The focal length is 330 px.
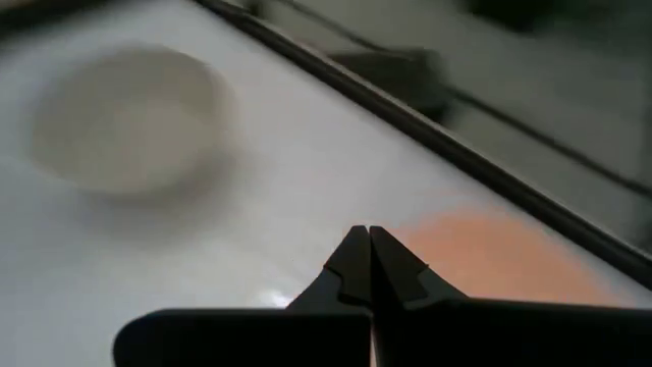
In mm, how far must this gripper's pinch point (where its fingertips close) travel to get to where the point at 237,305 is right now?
225

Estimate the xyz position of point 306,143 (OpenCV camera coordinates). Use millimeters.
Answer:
(-26, -53, 424)

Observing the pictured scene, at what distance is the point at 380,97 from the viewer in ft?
1.546

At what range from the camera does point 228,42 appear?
560 millimetres

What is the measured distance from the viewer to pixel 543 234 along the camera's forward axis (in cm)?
34.7

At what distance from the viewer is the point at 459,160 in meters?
0.399

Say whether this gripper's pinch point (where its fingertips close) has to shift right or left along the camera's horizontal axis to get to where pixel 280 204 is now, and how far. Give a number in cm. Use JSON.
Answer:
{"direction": "left", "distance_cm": 6.1}

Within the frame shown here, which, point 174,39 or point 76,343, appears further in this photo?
point 174,39

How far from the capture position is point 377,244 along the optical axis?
0.088 m

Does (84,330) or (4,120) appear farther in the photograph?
(4,120)

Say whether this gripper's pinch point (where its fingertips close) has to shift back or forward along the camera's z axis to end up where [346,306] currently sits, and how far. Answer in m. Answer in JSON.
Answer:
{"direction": "back", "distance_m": 0.051}

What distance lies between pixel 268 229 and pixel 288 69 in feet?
0.949

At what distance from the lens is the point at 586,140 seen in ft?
4.444

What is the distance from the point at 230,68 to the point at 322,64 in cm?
14.4

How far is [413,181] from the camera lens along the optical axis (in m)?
0.389

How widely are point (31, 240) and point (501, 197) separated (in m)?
0.502

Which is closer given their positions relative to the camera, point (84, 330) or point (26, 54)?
point (84, 330)

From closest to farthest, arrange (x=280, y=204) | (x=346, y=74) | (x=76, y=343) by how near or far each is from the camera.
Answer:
(x=76, y=343) → (x=280, y=204) → (x=346, y=74)

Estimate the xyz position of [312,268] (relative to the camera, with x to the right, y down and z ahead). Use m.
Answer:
(-0.014, 0.081, 0.317)

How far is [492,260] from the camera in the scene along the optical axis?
327 millimetres

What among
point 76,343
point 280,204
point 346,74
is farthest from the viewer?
point 346,74

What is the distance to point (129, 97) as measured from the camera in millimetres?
436

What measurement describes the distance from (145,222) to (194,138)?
0.393 ft

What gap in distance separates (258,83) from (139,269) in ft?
1.005

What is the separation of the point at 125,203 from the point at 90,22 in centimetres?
42.5

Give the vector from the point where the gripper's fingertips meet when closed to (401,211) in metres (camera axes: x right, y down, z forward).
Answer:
(0.072, 0.011, 0.253)

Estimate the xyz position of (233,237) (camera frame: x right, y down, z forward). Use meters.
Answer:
(-0.095, 0.053, 0.336)
